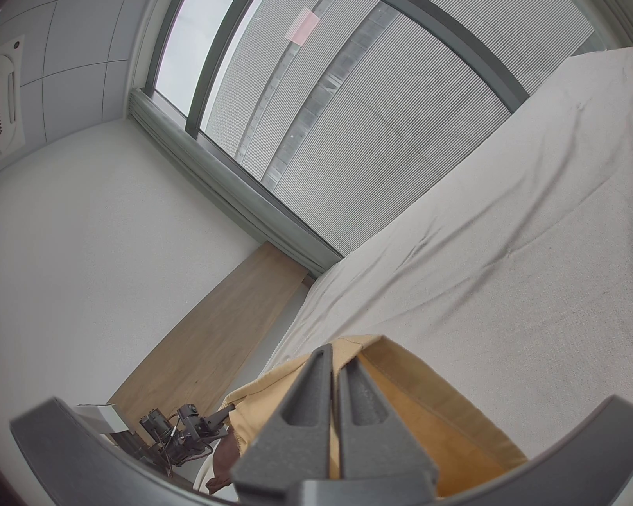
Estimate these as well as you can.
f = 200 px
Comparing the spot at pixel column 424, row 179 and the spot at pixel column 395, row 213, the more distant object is the spot at pixel column 395, row 213.
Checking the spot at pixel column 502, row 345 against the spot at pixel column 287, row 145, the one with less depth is the spot at pixel column 502, row 345.
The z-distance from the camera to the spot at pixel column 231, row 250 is 1.376 m.
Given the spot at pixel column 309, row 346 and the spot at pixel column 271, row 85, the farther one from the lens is the spot at pixel column 271, row 85.
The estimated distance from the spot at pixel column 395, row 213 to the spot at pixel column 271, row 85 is 1.079 m.
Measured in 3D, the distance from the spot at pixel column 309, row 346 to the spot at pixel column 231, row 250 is 0.950 m.
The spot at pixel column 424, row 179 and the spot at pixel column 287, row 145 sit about 0.843 m from each other.
